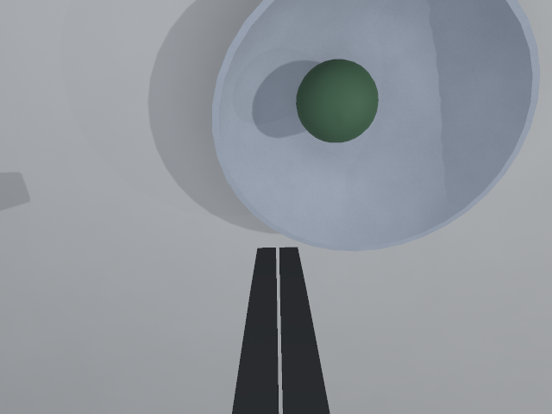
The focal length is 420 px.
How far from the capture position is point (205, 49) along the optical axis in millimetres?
200

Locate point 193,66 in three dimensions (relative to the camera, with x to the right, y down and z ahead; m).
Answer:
(-0.040, -0.067, 0.204)

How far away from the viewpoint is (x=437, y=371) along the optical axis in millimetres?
350

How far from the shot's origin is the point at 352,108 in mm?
175

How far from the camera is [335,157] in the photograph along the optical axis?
229 millimetres

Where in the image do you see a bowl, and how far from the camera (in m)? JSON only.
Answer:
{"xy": [417, 133], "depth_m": 0.222}

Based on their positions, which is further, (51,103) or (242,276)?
(242,276)

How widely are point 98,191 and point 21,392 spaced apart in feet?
0.746

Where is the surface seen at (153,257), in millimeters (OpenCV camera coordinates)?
(-78, 32, 272)

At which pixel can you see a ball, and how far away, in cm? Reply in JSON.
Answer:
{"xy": [337, 101], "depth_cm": 17.4}

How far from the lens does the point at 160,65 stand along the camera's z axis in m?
0.203

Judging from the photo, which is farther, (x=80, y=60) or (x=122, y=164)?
(x=122, y=164)

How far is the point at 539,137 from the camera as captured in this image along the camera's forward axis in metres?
0.230

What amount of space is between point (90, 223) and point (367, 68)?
7.16 inches

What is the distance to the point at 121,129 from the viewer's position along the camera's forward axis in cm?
22.2

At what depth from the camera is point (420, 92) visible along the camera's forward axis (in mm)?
210

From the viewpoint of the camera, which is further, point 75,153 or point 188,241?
point 188,241

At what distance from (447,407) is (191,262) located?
276mm
